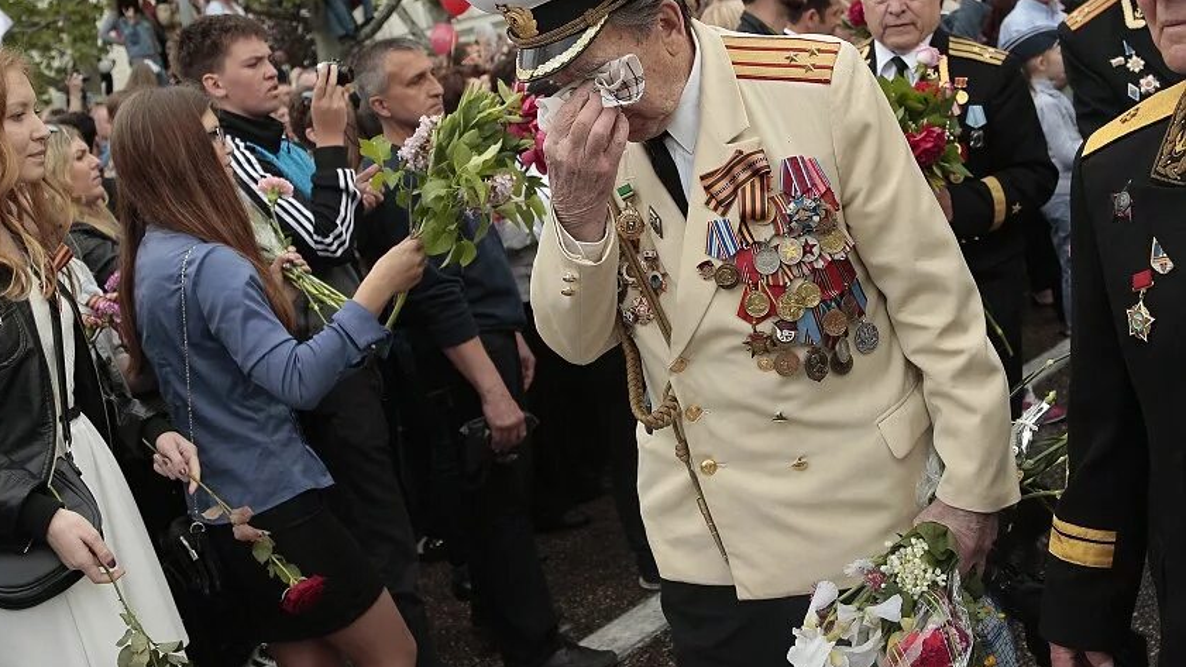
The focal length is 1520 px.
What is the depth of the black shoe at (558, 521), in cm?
691.0
